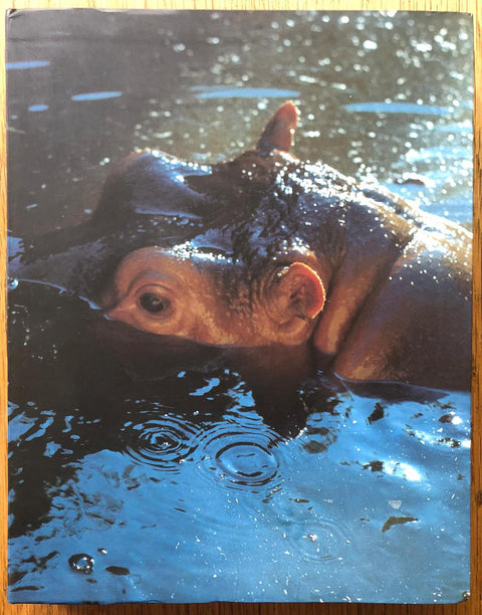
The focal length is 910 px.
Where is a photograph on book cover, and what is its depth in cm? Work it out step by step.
Location: (240, 308)
Endpoints: (240, 14), (240, 597)
Span in pixels = 597 - 14 = 583 px
Real span ≈ 27.5 cm
Depth = focal length * real span / span in pixels = 910 * 27.5 / 583 = 42.9 cm
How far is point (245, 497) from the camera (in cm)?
42.9
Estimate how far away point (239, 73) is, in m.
0.43
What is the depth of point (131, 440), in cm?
42.9
